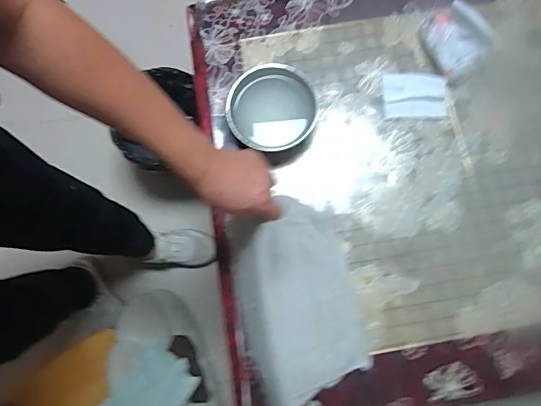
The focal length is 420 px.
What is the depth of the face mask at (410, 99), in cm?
79.3
